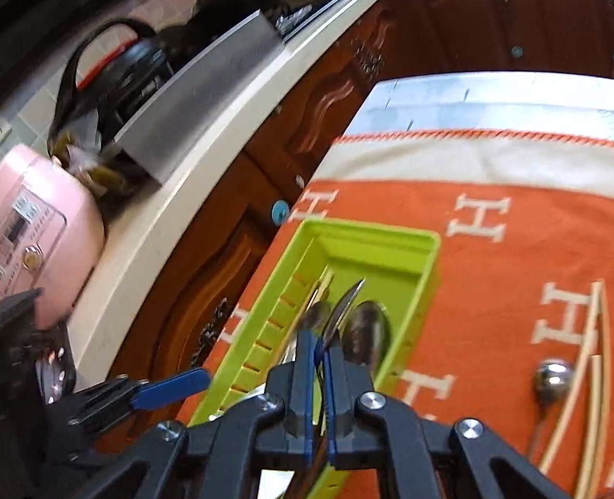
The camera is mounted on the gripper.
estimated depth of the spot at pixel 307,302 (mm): 265
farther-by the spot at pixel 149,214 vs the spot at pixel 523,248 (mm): 150
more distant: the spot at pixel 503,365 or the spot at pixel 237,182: spot at pixel 237,182
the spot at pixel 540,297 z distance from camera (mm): 168
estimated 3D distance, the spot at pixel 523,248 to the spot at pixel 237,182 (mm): 353
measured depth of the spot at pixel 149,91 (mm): 444
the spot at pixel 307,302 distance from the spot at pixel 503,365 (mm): 162
